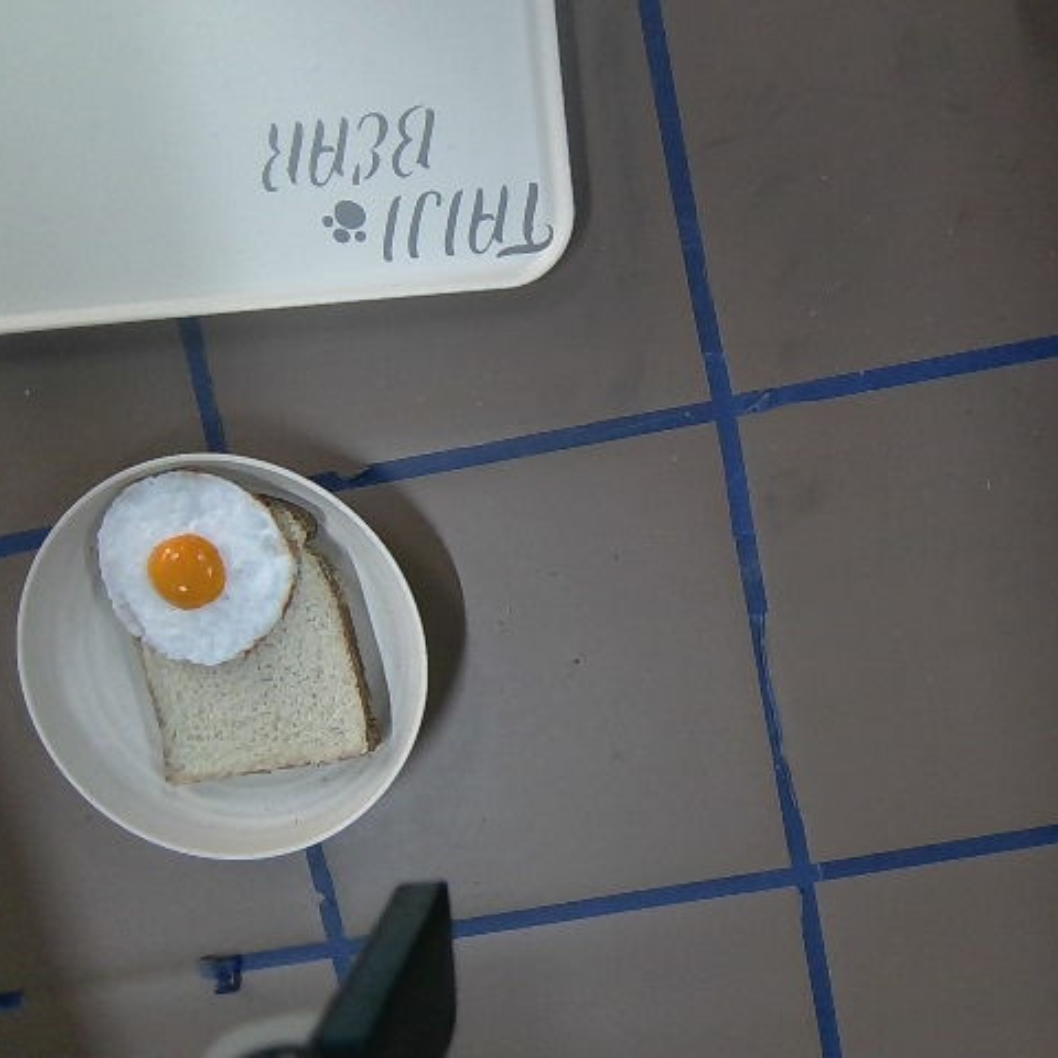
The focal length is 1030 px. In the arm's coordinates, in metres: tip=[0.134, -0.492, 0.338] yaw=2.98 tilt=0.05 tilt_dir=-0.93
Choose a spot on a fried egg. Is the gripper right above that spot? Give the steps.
Fried egg: at (195, 552)
Where the gripper would land: (731, 592)
Error right in the picture ≈ -0.248 m
Error up in the picture ≈ 0.026 m
Picture right, in the arm's axes = (cos(yaw), sin(yaw)) = (cos(2.98), sin(2.98)) = (-0.987, 0.161)
Picture up, in the arm's axes = (-sin(yaw), cos(yaw)) = (-0.161, -0.987)
Move = error right × picture right + error up × picture up = -0.248 × (-0.987, 0.161) + 0.026 × (-0.161, -0.987) = (0.241, -0.066) m
Target = tip + move = (0.134, -0.492) + (0.241, -0.066) = (0.375, -0.558) m
Distance to move = √(0.241² + (-0.066)²) = 0.250 m
Lined up (within 0.02 m)? 0.250 ≥ 0.02, so no
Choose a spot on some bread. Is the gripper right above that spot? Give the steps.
Bread: at (287, 704)
Where the gripper would land: (731, 592)
Error right in the picture ≈ -0.216 m
Error up in the picture ≈ -0.049 m
Picture right, in the arm's axes = (cos(yaw), sin(yaw)) = (cos(2.98), sin(2.98)) = (-0.987, 0.161)
Picture up, in the arm's axes = (-sin(yaw), cos(yaw)) = (-0.161, -0.987)
Move = error right × picture right + error up × picture up = -0.216 × (-0.987, 0.161) + (-0.049) × (-0.161, -0.987) = (0.221, 0.014) m
Target = tip + move = (0.134, -0.492) + (0.221, 0.014) = (0.355, -0.478) m
Distance to move = √(0.221² + 0.014²) = 0.221 m
Lined up (within 0.02 m)? 0.221 ≥ 0.02, so no
